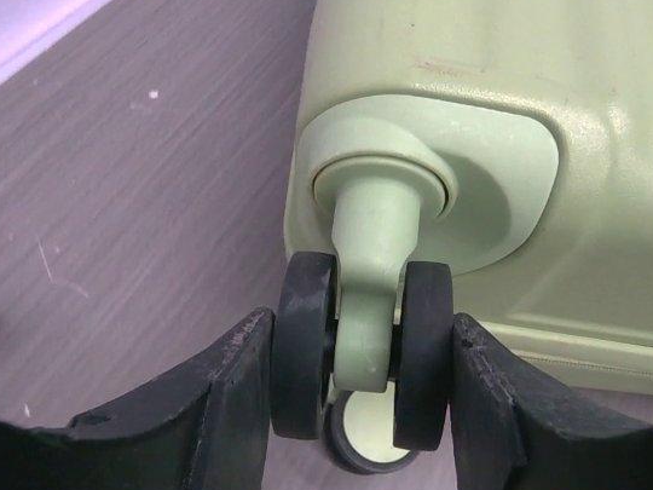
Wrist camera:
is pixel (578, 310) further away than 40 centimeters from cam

no

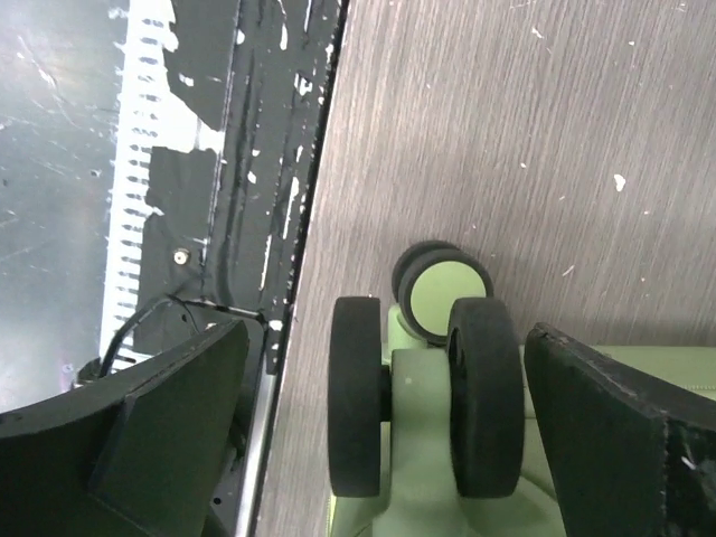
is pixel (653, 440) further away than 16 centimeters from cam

no

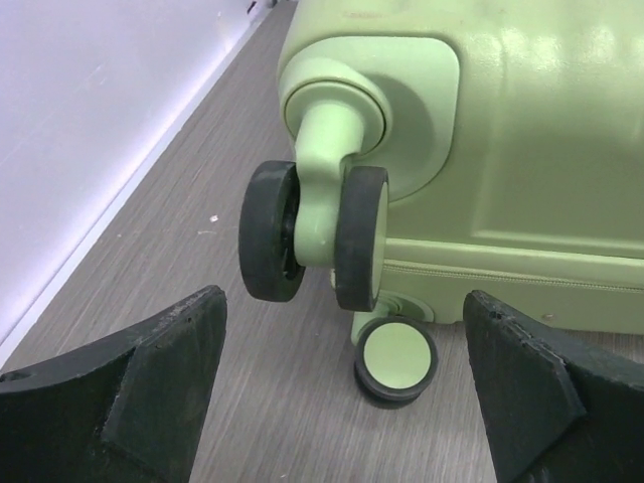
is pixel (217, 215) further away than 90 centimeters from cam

no

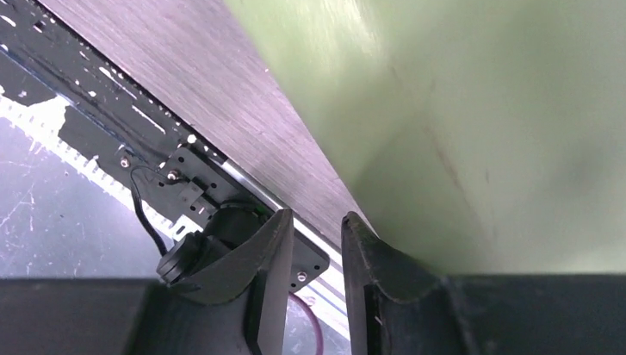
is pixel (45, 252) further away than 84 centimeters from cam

no

